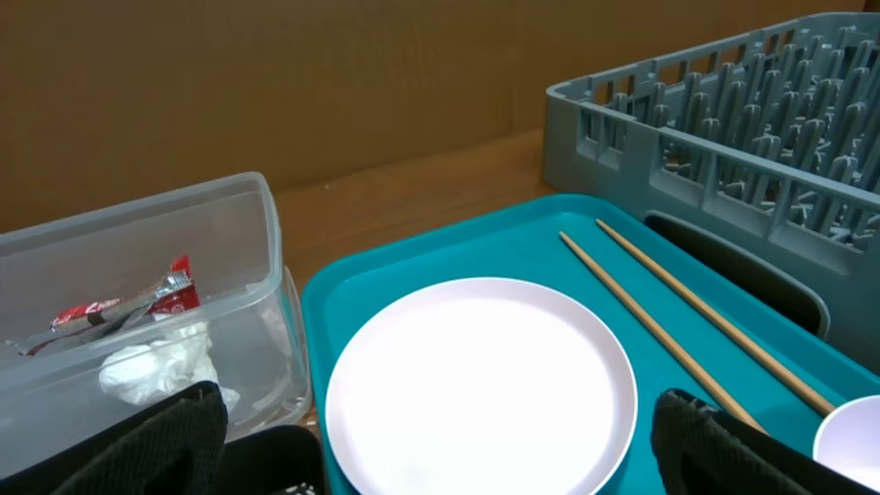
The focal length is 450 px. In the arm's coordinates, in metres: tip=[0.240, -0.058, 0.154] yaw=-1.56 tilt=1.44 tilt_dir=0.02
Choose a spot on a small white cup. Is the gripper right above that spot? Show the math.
Small white cup: at (847, 435)
Where the gripper would land: below the picture
Offset right in the picture ~ 0.175 m
Offset up in the picture ~ 0.061 m
Picture right, in the arm's axes = (cos(yaw), sin(yaw)) = (cos(-1.56), sin(-1.56)) = (0.011, -1.000)
Picture up, in the arm's axes = (-sin(yaw), cos(yaw)) = (1.000, 0.011)
Move = offset right * picture right + offset up * picture up = 0.175 * (0.011, -1.000) + 0.061 * (1.000, 0.011) = (0.063, -0.174) m
Goal = tip + move = (0.240, -0.058) + (0.063, -0.174) = (0.303, -0.232) m
Distance to move = sqrt(0.063**2 + (-0.174)**2) = 0.185 m
Lined up (within 0.02 m)? 0.185 >= 0.02, so no
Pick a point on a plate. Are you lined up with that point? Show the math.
Plate: at (481, 406)
Where the gripper would land: below the picture
Offset right in the picture ~ 0.009 m
Offset up in the picture ~ 0.116 m
Picture right, in the arm's axes = (cos(yaw), sin(yaw)) = (cos(-1.56), sin(-1.56)) = (0.011, -1.000)
Picture up, in the arm's axes = (-sin(yaw), cos(yaw)) = (1.000, 0.011)
Move = offset right * picture right + offset up * picture up = 0.009 * (0.011, -1.000) + 0.116 * (1.000, 0.011) = (0.116, -0.008) m
Goal = tip + move = (0.240, -0.058) + (0.116, -0.008) = (0.356, -0.066) m
Distance to move = sqrt(0.116**2 + (-0.008)**2) = 0.116 m
Lined up (within 0.02 m)? 0.116 >= 0.02, so no
